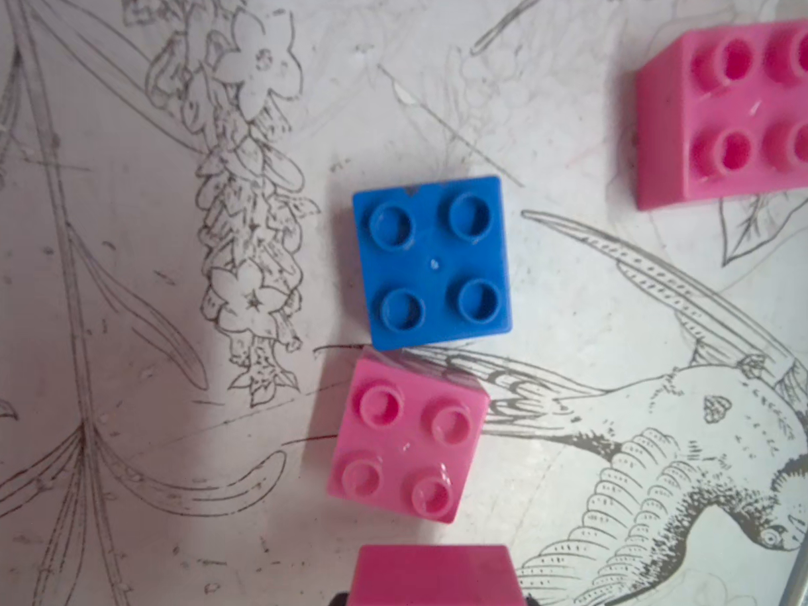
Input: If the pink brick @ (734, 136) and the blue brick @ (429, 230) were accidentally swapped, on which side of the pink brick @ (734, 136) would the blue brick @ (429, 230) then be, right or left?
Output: Right.
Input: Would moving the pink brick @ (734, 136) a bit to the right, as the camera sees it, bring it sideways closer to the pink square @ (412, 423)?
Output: No.
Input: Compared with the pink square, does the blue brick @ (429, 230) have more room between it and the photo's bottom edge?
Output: Yes.
